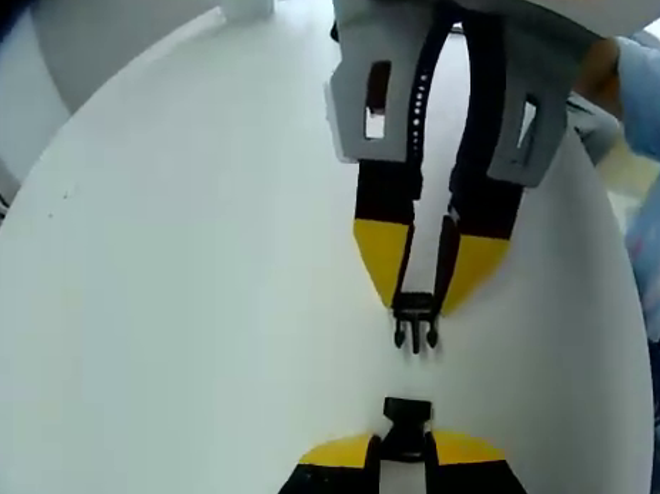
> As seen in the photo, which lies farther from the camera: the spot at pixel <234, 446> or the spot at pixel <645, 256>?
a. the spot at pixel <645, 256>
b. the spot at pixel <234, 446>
a. the spot at pixel <645, 256>
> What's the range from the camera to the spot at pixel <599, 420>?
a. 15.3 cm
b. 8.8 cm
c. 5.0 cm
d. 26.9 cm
b. 8.8 cm
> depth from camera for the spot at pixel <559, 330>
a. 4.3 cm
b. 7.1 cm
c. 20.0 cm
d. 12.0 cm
d. 12.0 cm
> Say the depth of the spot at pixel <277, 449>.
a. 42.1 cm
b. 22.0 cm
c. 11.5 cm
c. 11.5 cm
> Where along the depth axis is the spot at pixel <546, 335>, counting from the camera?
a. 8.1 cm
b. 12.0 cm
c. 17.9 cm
b. 12.0 cm
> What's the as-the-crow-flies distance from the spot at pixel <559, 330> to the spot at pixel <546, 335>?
0.9 cm.
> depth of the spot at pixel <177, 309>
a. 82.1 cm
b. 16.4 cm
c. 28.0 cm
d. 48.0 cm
b. 16.4 cm
